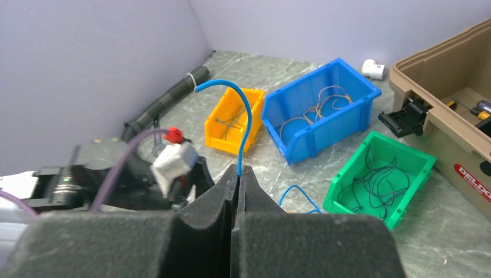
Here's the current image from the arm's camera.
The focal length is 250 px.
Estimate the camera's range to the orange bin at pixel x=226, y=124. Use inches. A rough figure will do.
The camera is 29 inches from the orange bin at pixel x=226, y=124.

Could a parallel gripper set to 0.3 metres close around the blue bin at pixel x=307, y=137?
Yes.

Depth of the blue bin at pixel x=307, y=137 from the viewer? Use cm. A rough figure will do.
I'd estimate 53 centimetres.

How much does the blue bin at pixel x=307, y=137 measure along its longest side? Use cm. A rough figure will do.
It measures roughly 25 centimetres.

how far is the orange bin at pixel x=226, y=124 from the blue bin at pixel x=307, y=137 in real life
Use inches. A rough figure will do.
Close to 11 inches.

